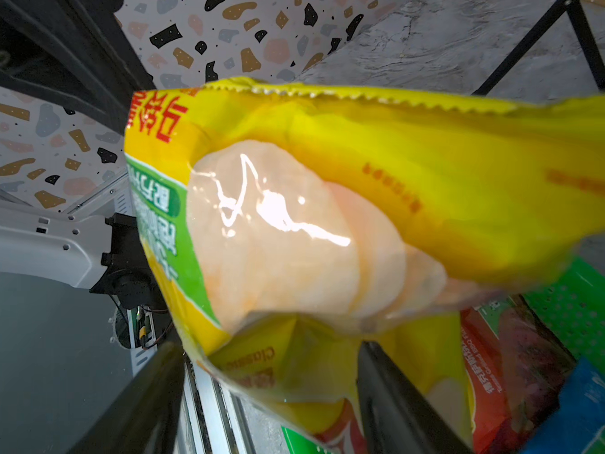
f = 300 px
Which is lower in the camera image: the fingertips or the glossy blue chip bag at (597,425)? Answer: The glossy blue chip bag at (597,425)
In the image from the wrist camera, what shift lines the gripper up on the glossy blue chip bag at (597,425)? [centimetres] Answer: Right by 21.7 cm, down by 13.7 cm
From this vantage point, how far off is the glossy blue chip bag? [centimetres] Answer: 20.2 cm
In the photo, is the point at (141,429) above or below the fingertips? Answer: Below
